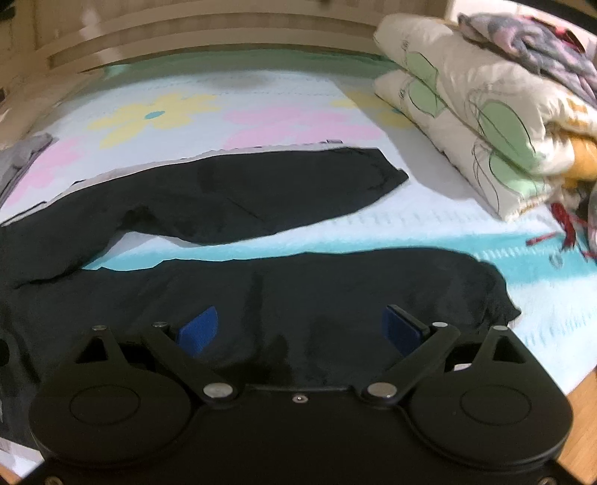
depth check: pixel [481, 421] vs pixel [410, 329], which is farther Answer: Pixel [410, 329].
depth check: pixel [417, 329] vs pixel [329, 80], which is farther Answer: Pixel [329, 80].
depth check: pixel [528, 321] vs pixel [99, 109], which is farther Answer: Pixel [99, 109].
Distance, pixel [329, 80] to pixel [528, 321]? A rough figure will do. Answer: Approximately 787 mm.
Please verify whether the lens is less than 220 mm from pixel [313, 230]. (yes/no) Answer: No.
